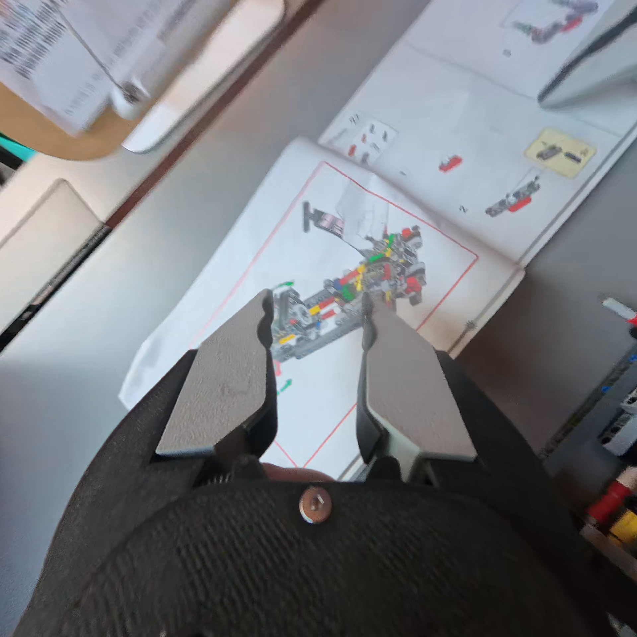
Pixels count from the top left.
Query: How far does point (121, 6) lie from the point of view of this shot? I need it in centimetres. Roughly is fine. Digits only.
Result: 18
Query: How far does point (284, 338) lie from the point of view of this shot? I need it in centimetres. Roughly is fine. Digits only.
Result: 20
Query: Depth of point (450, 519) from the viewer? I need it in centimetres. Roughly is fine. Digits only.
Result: 5
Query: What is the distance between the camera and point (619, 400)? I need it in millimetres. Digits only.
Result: 153
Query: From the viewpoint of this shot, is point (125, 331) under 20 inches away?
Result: Yes.
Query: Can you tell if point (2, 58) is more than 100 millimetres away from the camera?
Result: Yes.
